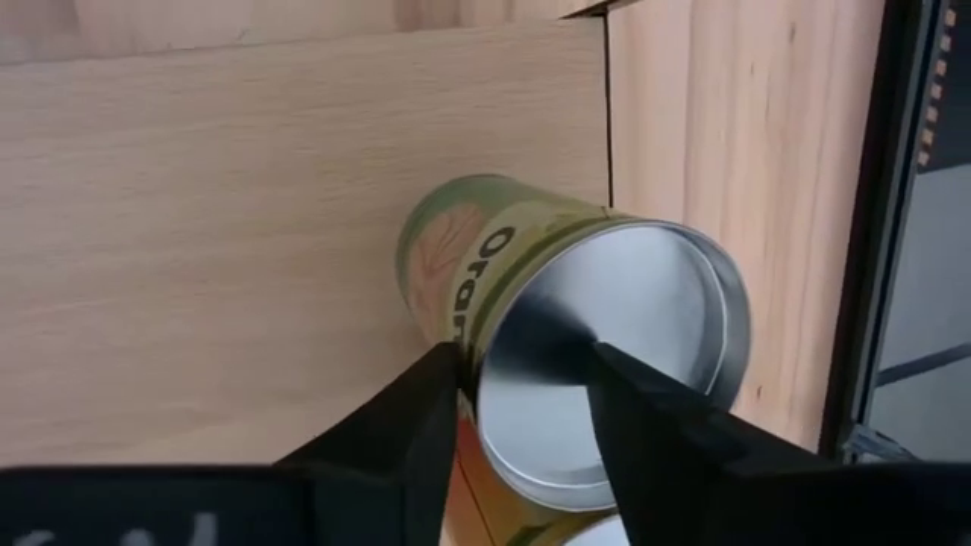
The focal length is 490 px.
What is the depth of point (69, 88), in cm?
13.9
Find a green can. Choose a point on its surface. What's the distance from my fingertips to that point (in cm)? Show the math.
Where the fingertips would meet: at (529, 360), depth ≈ 10.9 cm
Green can: at (540, 273), depth ≈ 9.5 cm
Ahead = object depth − fingertip depth = 9.5 − 10.9 = -1.4 cm
Right of the fingertips ≈ 0.1 cm
Down from the fingertips ≈ -1.9 cm
Distance = √(ahead² + right² + down²) = √((-1.4)² + 0.1² + (-1.9)²) = 2.4 cm
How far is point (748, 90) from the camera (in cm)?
25.8
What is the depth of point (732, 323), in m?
0.112
